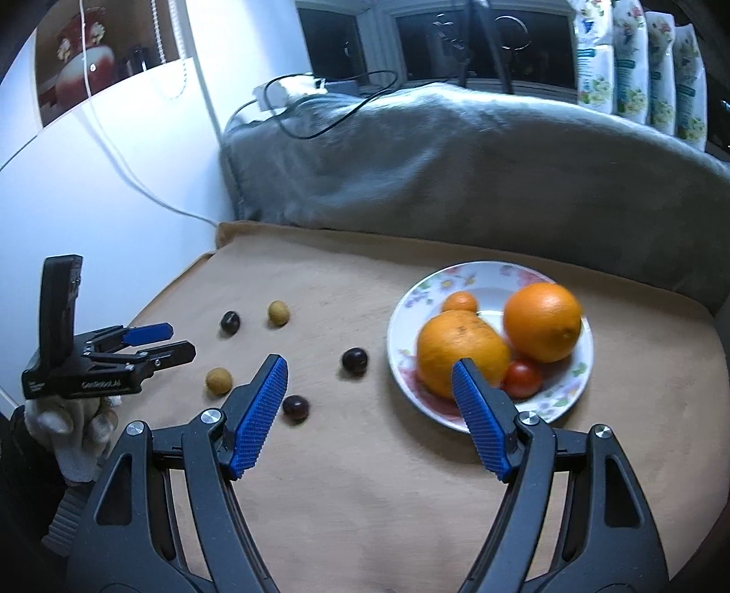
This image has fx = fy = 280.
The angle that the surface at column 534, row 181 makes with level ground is 87°.
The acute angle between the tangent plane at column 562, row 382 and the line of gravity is 57°.
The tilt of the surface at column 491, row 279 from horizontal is 31°.
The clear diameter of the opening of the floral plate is 16.8 centimeters.
